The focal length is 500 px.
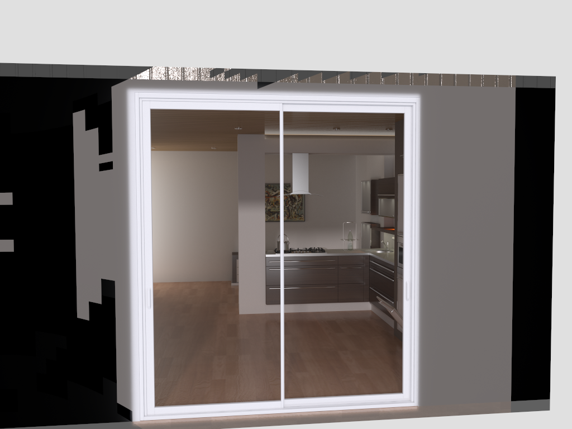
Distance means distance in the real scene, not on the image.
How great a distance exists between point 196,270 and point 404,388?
670cm

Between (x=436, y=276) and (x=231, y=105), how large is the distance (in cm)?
221

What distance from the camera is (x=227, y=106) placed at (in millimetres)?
3958

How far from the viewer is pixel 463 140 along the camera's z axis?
416 cm

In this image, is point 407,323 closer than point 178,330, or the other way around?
point 407,323

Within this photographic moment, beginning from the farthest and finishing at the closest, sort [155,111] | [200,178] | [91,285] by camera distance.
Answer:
[200,178]
[155,111]
[91,285]

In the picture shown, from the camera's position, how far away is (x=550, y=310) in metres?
4.31

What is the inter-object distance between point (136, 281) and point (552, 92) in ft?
12.5

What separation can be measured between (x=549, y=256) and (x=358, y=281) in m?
3.55

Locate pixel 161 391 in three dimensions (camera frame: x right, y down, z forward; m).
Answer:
(-1.14, 1.62, 4.53)

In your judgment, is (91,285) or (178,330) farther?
(178,330)

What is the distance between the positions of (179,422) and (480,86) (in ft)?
12.2

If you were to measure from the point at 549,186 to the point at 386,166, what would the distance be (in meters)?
3.97

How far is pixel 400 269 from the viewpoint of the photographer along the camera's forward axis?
610 centimetres

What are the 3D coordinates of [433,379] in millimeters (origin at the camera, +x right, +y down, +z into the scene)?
(1251, 1398, 4210)

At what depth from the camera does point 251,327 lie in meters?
6.75

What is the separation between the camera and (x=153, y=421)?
396 cm

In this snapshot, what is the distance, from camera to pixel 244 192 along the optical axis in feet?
24.3

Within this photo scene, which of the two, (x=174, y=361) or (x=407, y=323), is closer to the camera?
(x=407, y=323)

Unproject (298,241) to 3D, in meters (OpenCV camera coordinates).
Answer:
(0.27, 0.57, 10.50)

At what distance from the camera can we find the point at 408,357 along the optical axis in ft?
13.9

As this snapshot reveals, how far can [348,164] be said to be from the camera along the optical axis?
10557 mm

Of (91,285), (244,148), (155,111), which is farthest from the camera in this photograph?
(244,148)
